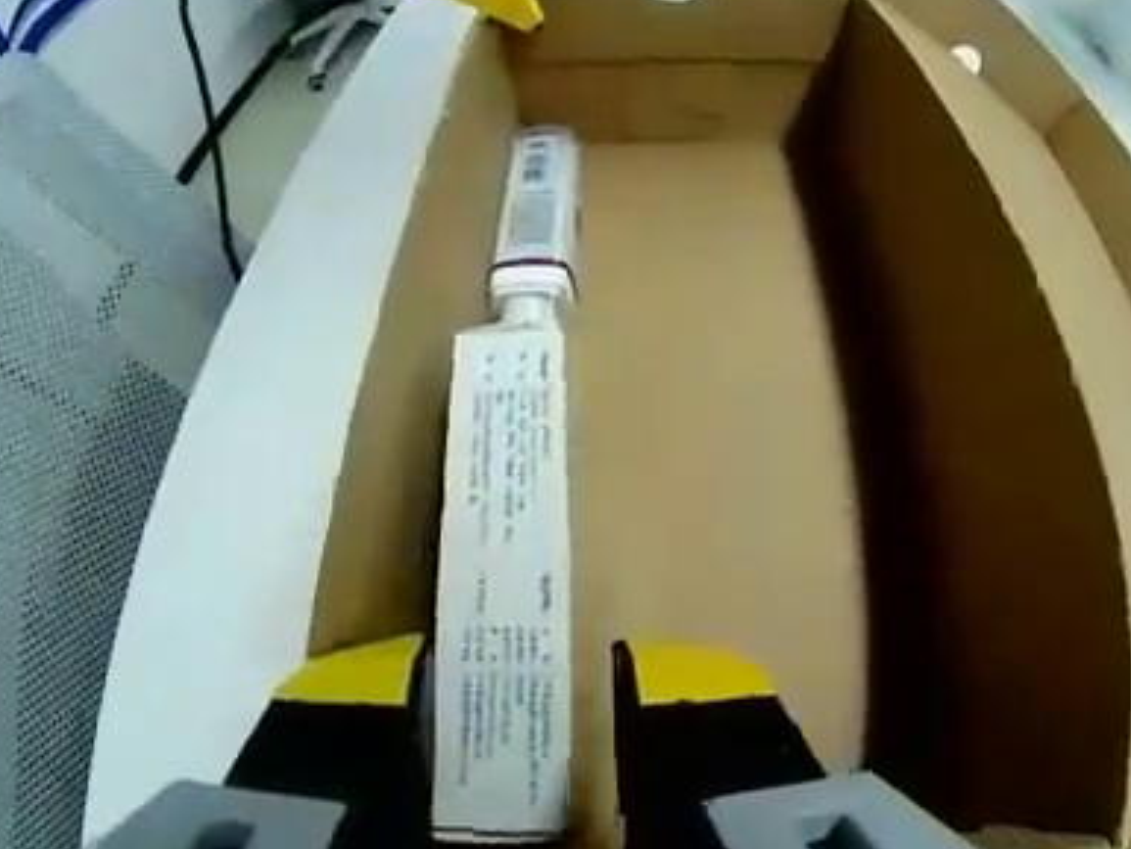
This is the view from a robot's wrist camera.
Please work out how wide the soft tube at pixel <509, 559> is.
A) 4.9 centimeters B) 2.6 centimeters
B
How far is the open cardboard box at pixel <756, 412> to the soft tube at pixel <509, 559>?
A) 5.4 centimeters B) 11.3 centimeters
B
